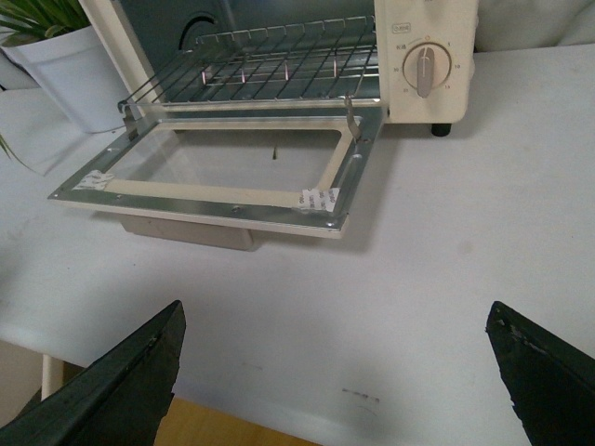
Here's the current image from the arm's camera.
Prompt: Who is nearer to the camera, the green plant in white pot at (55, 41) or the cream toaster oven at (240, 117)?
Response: the cream toaster oven

